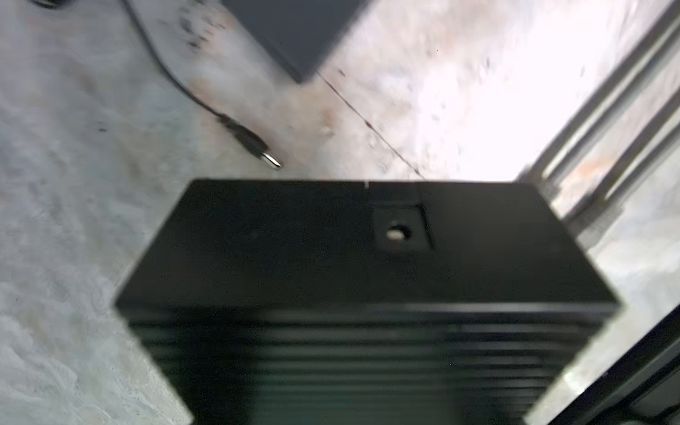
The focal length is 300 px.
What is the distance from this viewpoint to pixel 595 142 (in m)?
0.134

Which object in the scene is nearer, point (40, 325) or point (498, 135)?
point (498, 135)

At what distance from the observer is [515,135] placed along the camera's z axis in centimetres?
13.8

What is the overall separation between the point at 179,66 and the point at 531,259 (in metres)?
0.162

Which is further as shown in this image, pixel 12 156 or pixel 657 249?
pixel 12 156

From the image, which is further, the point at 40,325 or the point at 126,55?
the point at 40,325

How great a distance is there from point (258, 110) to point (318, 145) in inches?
1.29

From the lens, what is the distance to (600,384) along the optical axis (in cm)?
20.0

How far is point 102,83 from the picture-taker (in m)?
0.155

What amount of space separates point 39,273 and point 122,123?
0.454 ft

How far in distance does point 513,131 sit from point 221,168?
14.7 cm

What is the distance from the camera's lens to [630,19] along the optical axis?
4.49 inches

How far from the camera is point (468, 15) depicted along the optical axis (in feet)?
0.398

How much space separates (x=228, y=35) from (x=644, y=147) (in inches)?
7.61

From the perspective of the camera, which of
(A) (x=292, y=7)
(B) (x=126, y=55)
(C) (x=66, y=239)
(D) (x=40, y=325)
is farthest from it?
(D) (x=40, y=325)

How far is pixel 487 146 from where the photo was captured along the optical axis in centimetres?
14.2

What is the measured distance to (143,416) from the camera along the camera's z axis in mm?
284

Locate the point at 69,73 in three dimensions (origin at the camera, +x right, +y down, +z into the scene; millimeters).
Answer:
(-132, -64, 155)

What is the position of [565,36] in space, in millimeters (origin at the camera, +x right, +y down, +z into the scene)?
(92, -67, 120)

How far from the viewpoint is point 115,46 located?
0.146 m

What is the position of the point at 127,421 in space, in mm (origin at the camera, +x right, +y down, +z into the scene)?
(-195, 180, 290)

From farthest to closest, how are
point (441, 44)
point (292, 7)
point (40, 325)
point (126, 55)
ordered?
1. point (40, 325)
2. point (126, 55)
3. point (441, 44)
4. point (292, 7)

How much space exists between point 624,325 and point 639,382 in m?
0.050
